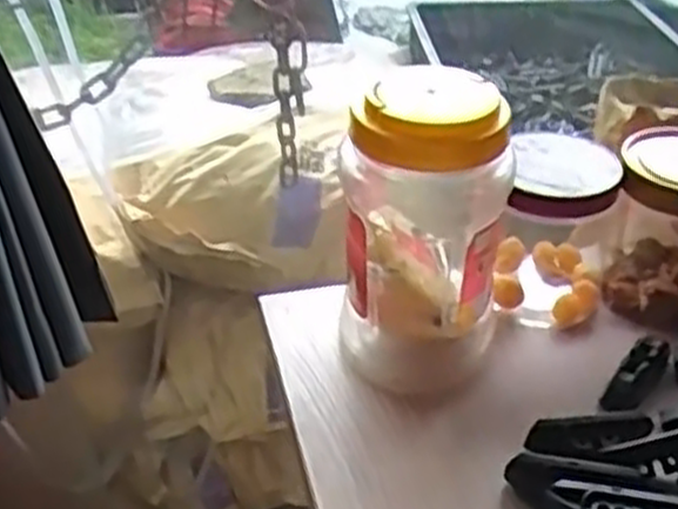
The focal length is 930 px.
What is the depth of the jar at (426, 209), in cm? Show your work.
Edge pixels: (422, 64), (422, 394)
Actual span ≈ 19.0 cm
Span in pixels = 394 - 64 = 330 px
Distance = focal length · actual span / span in pixels = 930 · 19.0 / 330 = 53.5 cm
